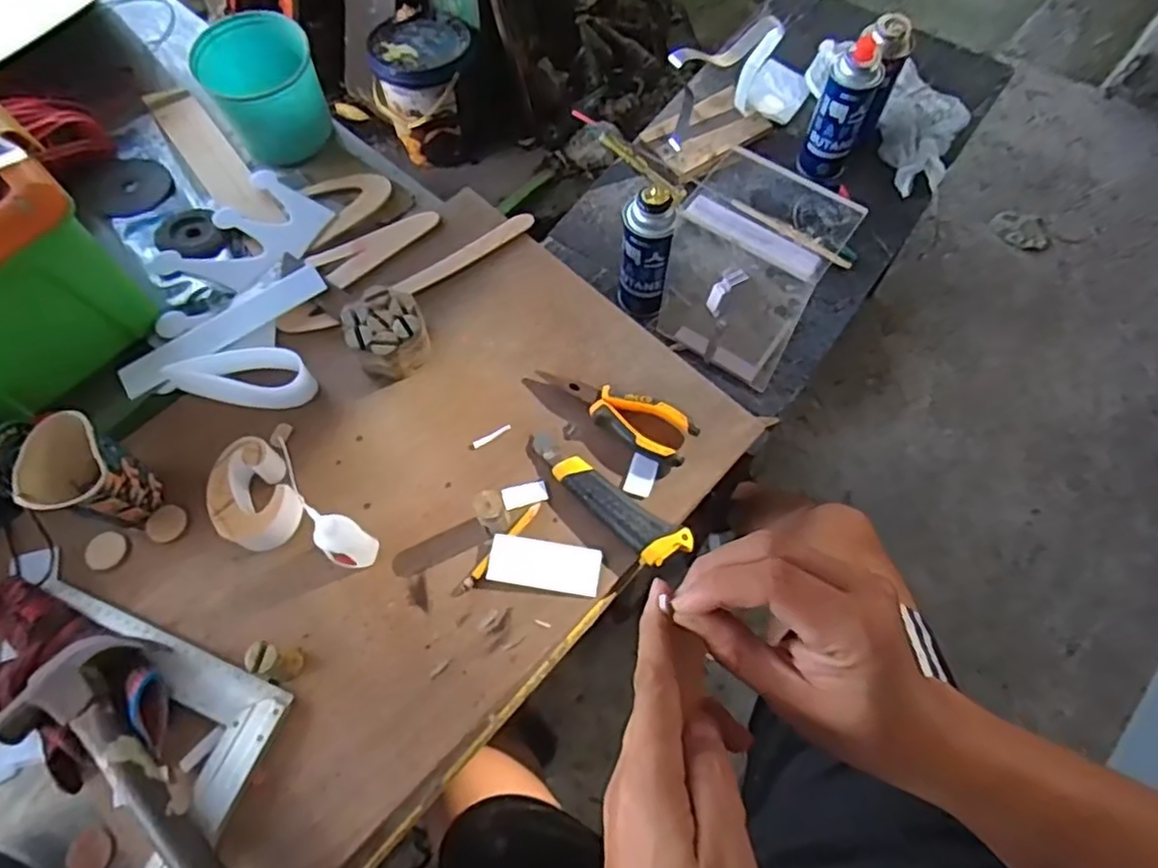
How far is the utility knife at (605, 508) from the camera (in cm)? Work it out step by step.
Edges: (531, 443), (691, 552)
Real size across the line of sight ≈ 16.9 cm
Size in pixels = √((691 - 531)² + (552 - 443)²) = 194 px
Focal length ≈ 680 px
Depth = focal length × real size / size in pixels = 680 × 16.9 / 194 = 59.2 cm
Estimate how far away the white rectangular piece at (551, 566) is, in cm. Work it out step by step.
Edges: (488, 556), (600, 574)
Real size across the line of sight ≈ 9.5 cm
Size in pixels = √((600 - 488)² + (574 - 556)²) = 113 px
Depth = focal length × real size / size in pixels = 680 × 9.5 / 113 = 57.2 cm
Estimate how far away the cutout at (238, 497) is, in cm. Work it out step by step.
Edges: (254, 436), (254, 552)
Real size across the line of sight ≈ 10.1 cm
Size in pixels = 552 - 436 = 116 px
Depth = focal length × real size / size in pixels = 680 × 10.1 / 116 = 59.2 cm
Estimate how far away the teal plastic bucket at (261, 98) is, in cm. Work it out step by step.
Edges: (218, 20), (315, 155)
Real size across the line of sight ≈ 18.7 cm
Size in pixels = √((315 - 218)² + (155 - 20)²) = 166 px
Depth = focal length × real size / size in pixels = 680 × 18.7 / 166 = 76.6 cm
